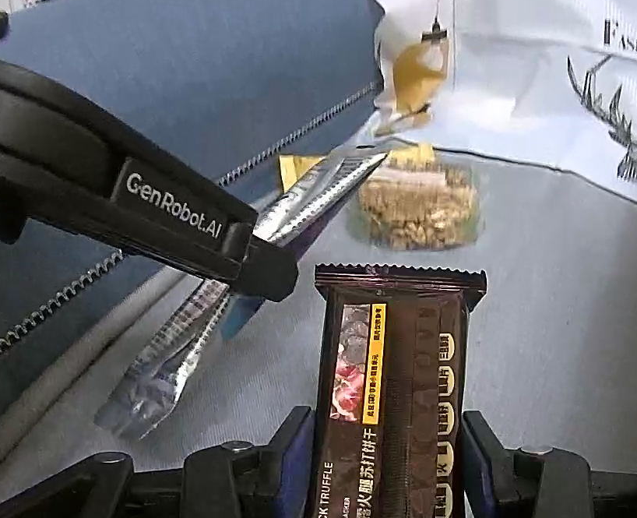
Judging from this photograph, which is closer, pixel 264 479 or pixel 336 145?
pixel 264 479

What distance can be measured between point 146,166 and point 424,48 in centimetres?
49.2

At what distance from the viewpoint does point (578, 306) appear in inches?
12.27

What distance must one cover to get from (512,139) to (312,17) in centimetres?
20.6

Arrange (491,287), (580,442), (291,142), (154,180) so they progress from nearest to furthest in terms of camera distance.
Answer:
(154,180)
(580,442)
(491,287)
(291,142)

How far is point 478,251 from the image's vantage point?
0.361 metres

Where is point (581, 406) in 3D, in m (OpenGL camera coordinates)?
(0.125, -0.071, -0.253)

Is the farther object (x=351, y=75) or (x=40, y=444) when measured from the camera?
(x=351, y=75)

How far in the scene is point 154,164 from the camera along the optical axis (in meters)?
0.111

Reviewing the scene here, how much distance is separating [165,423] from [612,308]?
25.3 centimetres

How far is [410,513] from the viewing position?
0.387 feet

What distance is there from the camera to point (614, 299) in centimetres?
31.5

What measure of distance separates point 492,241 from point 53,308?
26.9 centimetres

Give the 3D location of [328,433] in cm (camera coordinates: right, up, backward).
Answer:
(0.2, -4.1, -13.2)

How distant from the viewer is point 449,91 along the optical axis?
0.583 metres

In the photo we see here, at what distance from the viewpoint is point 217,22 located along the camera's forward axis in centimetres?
37.0

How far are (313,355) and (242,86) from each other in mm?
198

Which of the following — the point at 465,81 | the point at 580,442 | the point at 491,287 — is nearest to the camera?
the point at 580,442

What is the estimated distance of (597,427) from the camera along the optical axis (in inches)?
9.47

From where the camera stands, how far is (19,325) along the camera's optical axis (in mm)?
262

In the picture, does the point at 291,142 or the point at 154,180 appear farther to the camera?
the point at 291,142

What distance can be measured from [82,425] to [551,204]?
1.111 ft

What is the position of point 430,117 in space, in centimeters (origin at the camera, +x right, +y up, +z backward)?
(10.2, 13.3, -52.7)
